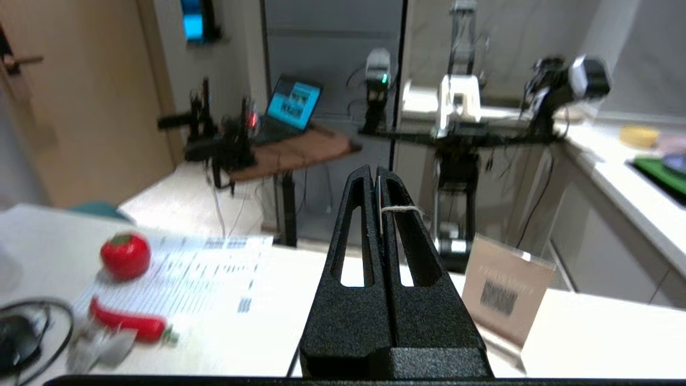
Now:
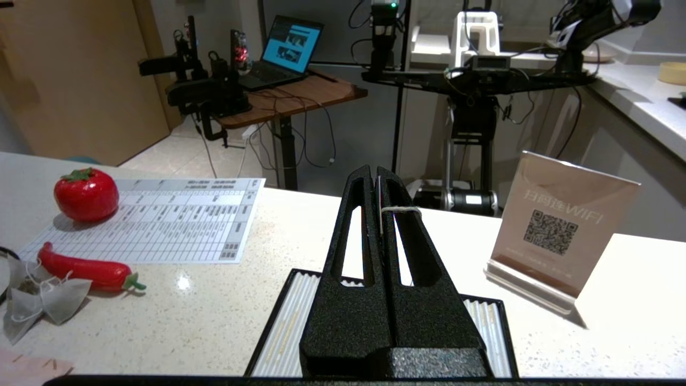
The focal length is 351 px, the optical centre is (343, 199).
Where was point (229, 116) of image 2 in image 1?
[238, 169]
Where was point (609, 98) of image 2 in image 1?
[575, 159]
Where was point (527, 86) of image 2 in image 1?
[505, 144]
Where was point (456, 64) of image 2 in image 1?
[441, 125]
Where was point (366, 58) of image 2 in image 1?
[361, 116]
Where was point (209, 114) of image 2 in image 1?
[219, 167]
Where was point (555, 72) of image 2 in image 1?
[529, 133]
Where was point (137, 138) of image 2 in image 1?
[143, 176]
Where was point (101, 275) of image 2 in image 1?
[145, 327]
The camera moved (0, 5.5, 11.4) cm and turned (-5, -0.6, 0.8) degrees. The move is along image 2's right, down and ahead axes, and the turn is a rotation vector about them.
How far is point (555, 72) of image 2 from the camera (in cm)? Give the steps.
Match in image 1: (529, 133)
Lens distortion: small
With the camera's turn undone = (529, 133) rotated by (5, 0.6, -0.8) degrees = (537, 97)
Disparity in y = 97 − 72 = 25 px
Pixels from centre = 97 − 199 = -102 px
Depth = (focal length × move down − pixels from centre × move ahead) / disparity = (351 × 5.5 − (-102) × 11.4) / 25 = (1930.5 − (-1162.8)) / 25 = 3093.3 / 25 = 123.7 cm
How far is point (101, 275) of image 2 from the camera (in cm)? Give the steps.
Match in image 1: (145, 327)
Lens distortion: small
With the camera's turn undone = (145, 327) rotated by (5, 0.6, -0.8) degrees = (157, 295)
Disparity in x = 157 − 101 = 56 px
Pixels from centre = 157 − 343 = -186 px
Depth = (focal length × move right − pixels from centre × move ahead) / disparity = (351 × 0 − (-186) × 11.4) / 56 = (0 − (-2120.4)) / 56 = 2120.4 / 56 = 37.9 cm
